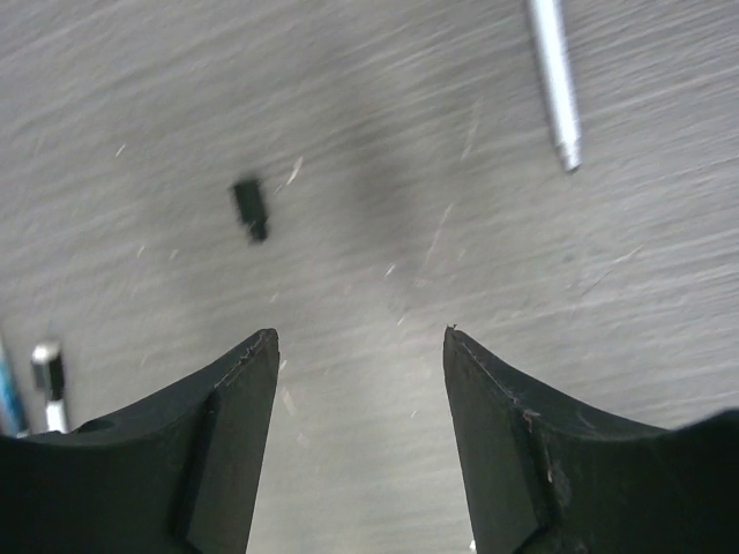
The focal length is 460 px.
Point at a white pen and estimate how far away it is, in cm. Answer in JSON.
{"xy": [560, 91], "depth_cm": 20.4}
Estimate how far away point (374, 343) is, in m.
0.255
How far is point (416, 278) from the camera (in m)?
0.242
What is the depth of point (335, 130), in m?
0.230
